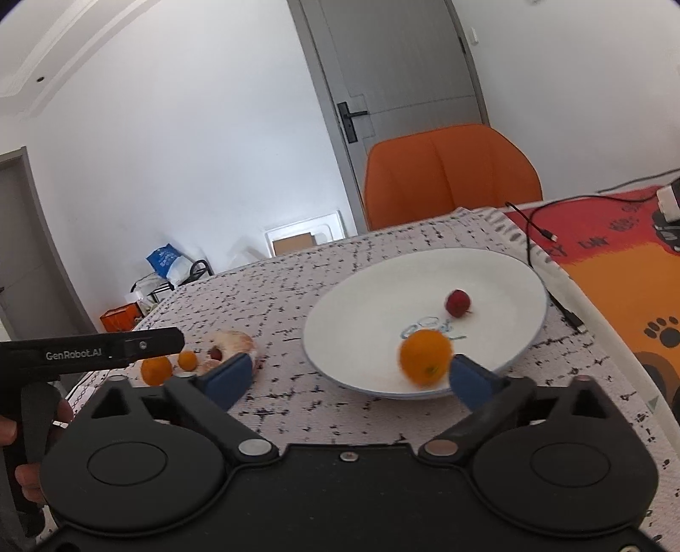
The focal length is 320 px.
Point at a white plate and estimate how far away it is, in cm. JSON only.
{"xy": [357, 326], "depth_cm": 30.1}
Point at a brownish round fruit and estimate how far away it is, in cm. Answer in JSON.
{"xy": [187, 359], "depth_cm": 32.6}
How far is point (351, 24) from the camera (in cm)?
132.6
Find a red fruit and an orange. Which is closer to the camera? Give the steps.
Red fruit: pixel (459, 301), depth ≈ 26.8 cm
Orange: pixel (157, 370), depth ≈ 30.0 cm
Comparison: 26.8 < 30.0
Closer: red fruit
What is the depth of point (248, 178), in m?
1.75
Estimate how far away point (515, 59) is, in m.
0.94
